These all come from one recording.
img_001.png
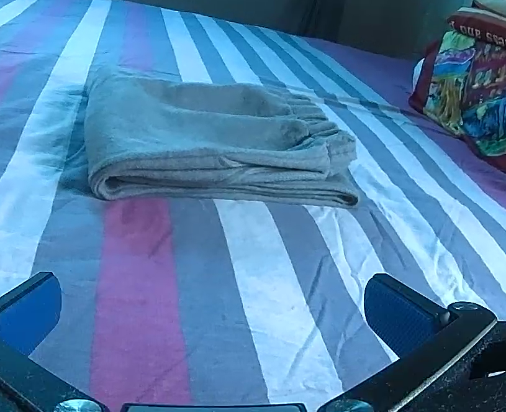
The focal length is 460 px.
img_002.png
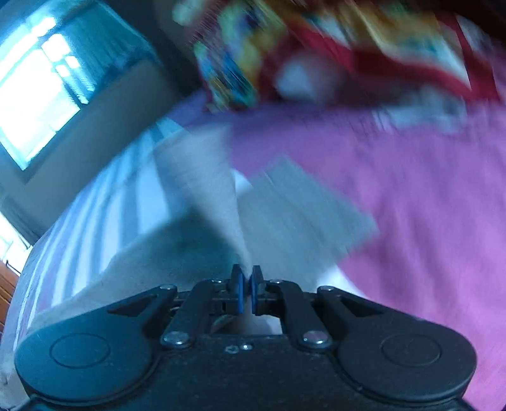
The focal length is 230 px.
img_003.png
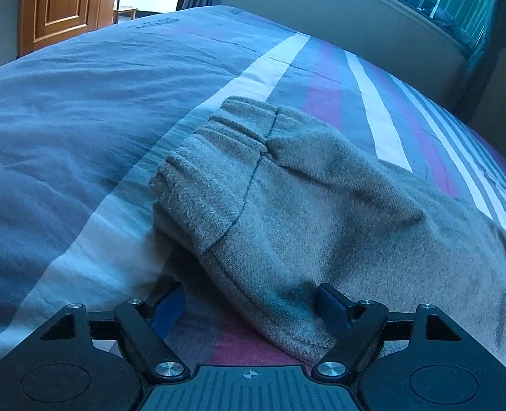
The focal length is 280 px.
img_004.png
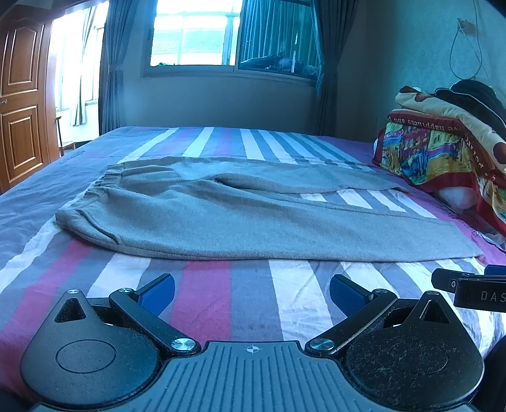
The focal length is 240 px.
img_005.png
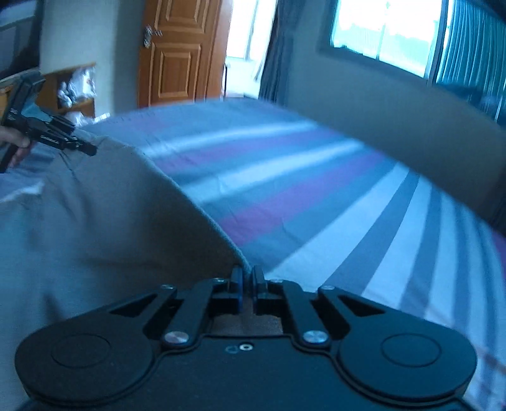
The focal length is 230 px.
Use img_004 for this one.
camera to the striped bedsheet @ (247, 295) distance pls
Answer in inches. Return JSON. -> {"value_in": 9.9}
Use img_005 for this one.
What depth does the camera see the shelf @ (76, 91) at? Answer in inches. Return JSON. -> {"value_in": 46.9}
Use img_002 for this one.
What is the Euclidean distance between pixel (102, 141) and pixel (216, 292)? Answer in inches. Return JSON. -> {"value_in": 79.0}
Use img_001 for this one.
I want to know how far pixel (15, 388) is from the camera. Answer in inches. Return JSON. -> {"value_in": 2.5}
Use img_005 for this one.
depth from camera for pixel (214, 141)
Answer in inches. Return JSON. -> {"value_in": 21.3}
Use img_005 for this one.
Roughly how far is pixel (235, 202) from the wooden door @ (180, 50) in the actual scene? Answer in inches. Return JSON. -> {"value_in": 82.8}
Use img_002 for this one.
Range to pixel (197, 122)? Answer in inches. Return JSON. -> {"value_in": 25.0}
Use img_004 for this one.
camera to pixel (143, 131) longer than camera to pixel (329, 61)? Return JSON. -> {"value": false}
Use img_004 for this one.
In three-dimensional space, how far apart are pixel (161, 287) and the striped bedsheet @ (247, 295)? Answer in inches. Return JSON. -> {"value_in": 6.1}
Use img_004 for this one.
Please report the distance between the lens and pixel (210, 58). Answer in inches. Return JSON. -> {"value_in": 72.5}
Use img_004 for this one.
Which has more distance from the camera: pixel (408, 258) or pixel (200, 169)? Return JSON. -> {"value": "pixel (200, 169)"}
